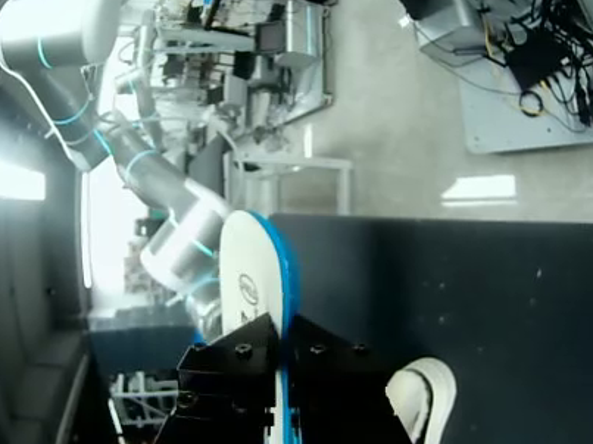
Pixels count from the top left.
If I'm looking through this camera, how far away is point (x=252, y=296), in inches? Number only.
4.7

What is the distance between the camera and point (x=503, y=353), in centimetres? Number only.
24.7

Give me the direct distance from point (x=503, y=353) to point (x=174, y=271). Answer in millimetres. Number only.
462

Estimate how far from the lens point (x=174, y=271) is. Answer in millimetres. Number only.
460

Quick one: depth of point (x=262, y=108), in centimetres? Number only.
273.3

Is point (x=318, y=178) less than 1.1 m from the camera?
No.

